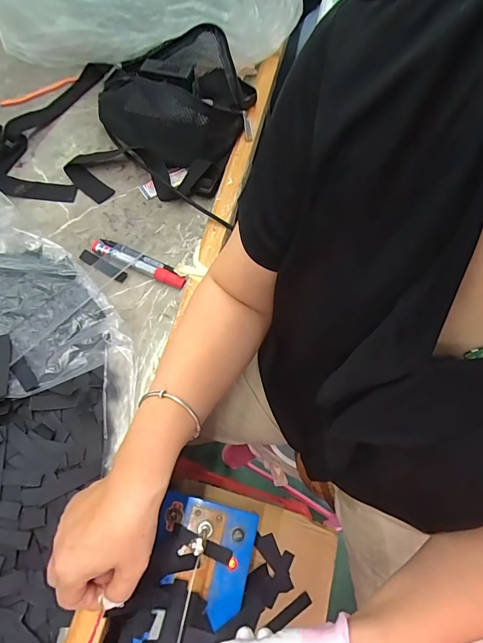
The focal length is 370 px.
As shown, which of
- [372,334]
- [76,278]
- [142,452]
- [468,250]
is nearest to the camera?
[468,250]

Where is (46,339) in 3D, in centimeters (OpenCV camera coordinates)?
(-22.6, 2.1, 43.4)

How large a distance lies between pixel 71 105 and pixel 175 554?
2.244 feet

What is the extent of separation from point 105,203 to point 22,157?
16.2 cm

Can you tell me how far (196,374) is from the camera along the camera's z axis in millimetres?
344

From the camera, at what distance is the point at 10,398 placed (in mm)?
398

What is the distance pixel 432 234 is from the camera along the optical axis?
7.65 inches

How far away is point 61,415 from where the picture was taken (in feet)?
1.335

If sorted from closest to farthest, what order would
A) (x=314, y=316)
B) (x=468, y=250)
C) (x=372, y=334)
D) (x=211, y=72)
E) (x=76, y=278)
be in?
(x=468, y=250) < (x=372, y=334) < (x=314, y=316) < (x=76, y=278) < (x=211, y=72)

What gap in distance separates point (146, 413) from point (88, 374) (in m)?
0.127

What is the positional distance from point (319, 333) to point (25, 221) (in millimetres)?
435

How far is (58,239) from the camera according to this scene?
509mm

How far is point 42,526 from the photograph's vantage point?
1.190 ft

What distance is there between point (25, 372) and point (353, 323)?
357 millimetres

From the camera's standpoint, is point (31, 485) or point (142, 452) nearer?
point (142, 452)

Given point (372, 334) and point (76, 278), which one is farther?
point (76, 278)

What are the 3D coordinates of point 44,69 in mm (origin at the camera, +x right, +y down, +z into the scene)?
(-346, -444, 651)

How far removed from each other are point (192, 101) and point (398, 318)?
0.455 m

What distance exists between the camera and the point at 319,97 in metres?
0.201

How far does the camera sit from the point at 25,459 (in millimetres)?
380

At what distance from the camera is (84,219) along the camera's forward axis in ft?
1.717

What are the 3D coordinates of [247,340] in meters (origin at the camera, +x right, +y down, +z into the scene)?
(0.005, 0.019, 0.368)

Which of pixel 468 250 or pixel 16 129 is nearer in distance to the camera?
pixel 468 250
